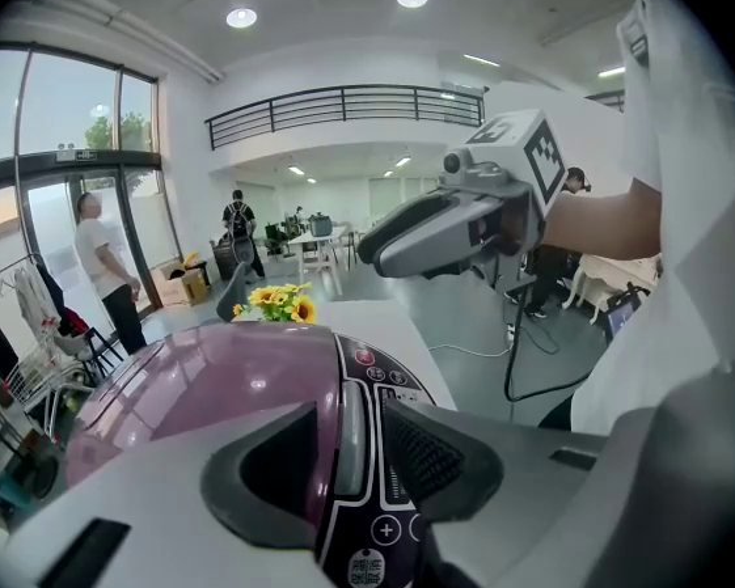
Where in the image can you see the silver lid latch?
(350, 421)

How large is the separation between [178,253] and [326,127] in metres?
3.886

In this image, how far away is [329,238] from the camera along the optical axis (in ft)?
7.074

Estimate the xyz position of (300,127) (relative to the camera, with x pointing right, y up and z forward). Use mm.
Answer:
(-1282, 3456, 3264)

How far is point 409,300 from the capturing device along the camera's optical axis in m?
2.367

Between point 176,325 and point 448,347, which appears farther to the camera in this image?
point 176,325

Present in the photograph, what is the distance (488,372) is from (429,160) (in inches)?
223.54

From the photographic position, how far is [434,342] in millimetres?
1638

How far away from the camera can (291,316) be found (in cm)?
43.4

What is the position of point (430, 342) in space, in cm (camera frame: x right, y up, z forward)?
(54.7, -41.4, 164.7)

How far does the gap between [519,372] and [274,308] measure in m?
1.723

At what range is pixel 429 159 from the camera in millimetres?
4762

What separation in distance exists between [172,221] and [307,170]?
3.636 metres

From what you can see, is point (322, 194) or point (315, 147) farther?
point (322, 194)

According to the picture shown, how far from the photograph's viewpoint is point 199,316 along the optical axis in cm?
216.2

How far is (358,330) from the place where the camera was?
1.865 ft

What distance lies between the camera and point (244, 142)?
319.0 centimetres

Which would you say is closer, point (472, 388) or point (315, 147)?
point (472, 388)
